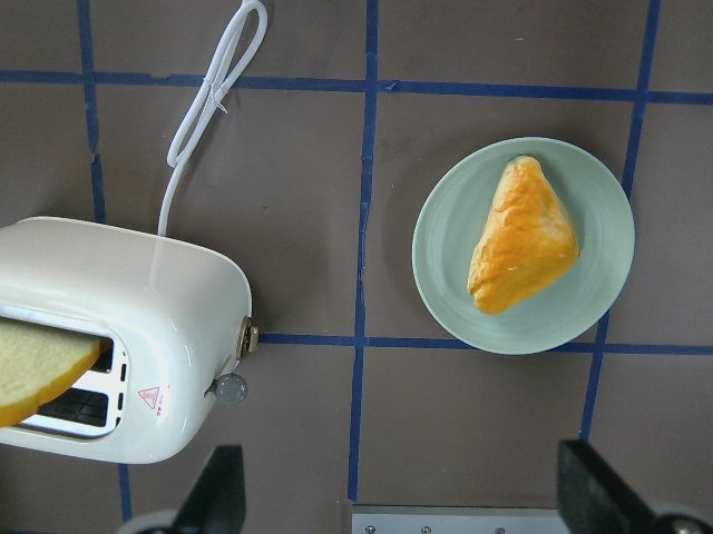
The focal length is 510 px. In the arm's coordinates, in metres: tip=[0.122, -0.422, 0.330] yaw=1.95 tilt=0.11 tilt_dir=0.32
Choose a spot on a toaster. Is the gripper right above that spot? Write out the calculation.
Toaster: at (164, 300)
Going straight down, the gripper lands at: (374, 258)
Error right in the picture ≈ -0.148 m
Error up in the picture ≈ -0.001 m
Picture right, in the arm's axes = (cos(yaw), sin(yaw)) = (cos(1.95), sin(1.95)) = (-0.370, 0.929)
Picture up, in the arm's axes = (-sin(yaw), cos(yaw)) = (-0.929, -0.370)
Move = error right * picture right + error up * picture up = -0.148 * (-0.370, 0.929) + (-0.001) * (-0.929, -0.370) = (0.056, -0.137) m
New position = tip + move = (0.122, -0.422) + (0.056, -0.137) = (0.178, -0.559) m
Length of the move = sqrt(0.056^2 + (-0.137)^2) = 0.148 m
Lined up (within 0.02 m)? 0.148 >= 0.02, so no
